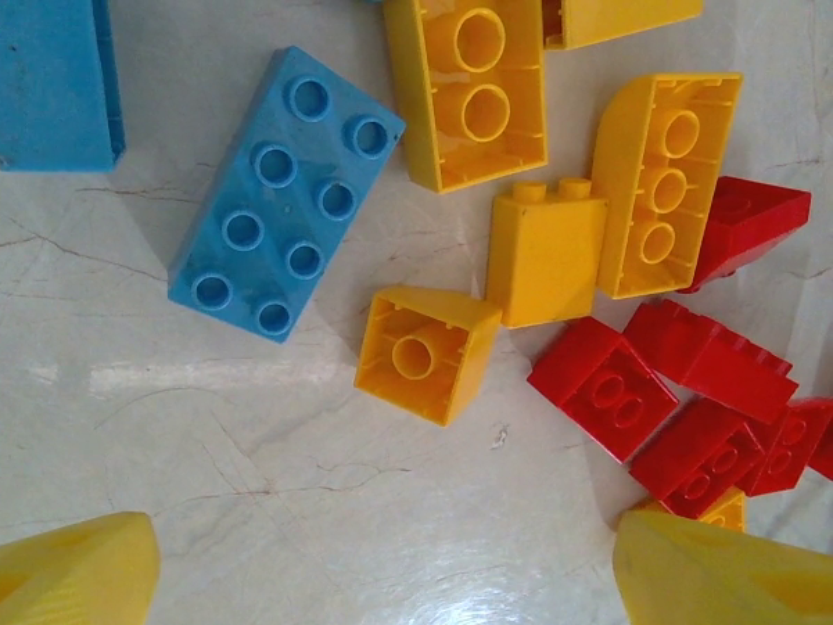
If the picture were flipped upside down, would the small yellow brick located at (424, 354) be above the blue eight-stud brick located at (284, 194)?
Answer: yes
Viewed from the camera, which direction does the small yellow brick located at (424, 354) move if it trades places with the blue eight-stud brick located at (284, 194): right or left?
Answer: left
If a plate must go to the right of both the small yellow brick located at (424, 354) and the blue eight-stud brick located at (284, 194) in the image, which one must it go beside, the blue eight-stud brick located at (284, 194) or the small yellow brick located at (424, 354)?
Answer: the small yellow brick
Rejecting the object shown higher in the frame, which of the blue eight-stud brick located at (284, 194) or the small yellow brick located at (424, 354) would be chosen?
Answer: the small yellow brick
